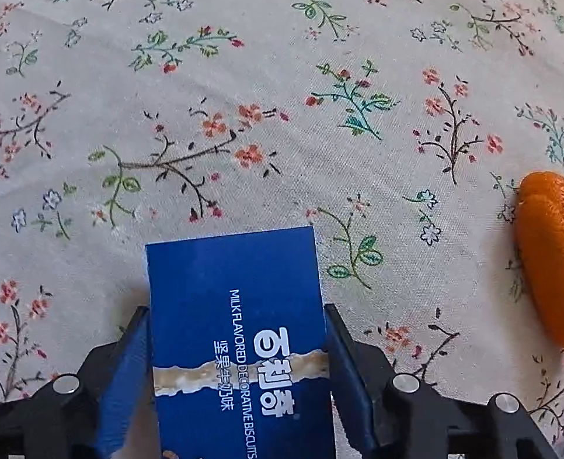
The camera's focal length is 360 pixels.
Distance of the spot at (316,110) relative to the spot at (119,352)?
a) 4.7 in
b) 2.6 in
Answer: a
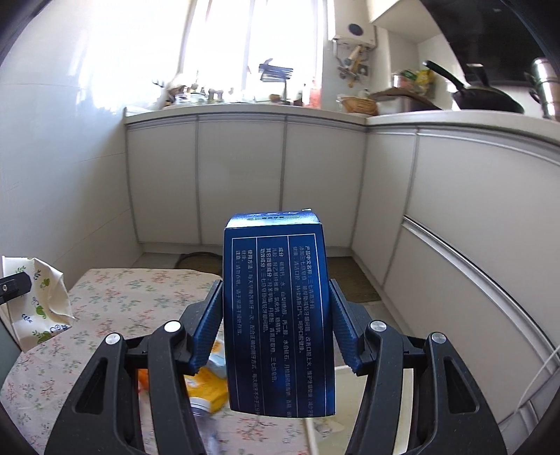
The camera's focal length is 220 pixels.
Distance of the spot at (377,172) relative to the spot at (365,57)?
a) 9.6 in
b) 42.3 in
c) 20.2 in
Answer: b
